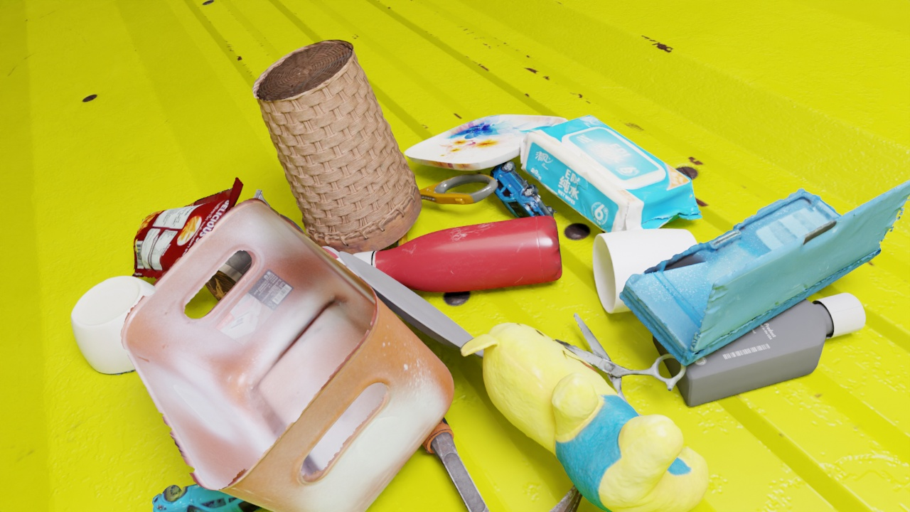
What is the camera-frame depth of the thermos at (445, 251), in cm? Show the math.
Opposite edges: (354, 255), (558, 229)
True size across the view ≈ 22.9 cm
Size in the image = sqrt((558 - 354)^2 + (255 - 229)^2) = 206 px
Focal length ≈ 650 px
Depth = focal length * true size / size in the image = 650 * 22.9 / 206 = 72.3 cm
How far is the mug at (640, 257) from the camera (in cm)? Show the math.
Opposite edges: (593, 243), (697, 243)
True size across the view ≈ 10.2 cm
Size in the image = 697 - 593 = 104 px
Depth = focal length * true size / size in the image = 650 * 10.2 / 104 = 63.7 cm
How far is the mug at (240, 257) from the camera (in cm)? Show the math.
Opposite edges: (267, 203), (215, 298)
True size across the view ≈ 12.9 cm
Size in the image = sqrt((267 - 215)^2 + (298 - 203)^2) = 108 px
Depth = focal length * true size / size in the image = 650 * 12.9 / 108 = 77.6 cm
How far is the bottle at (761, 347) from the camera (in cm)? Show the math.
Opposite edges: (686, 404), (862, 305)
True size across the view ≈ 18.4 cm
Size in the image = sqrt((862 - 686)^2 + (404 - 305)^2) = 202 px
Depth = focal length * true size / size in the image = 650 * 18.4 / 202 = 59.2 cm
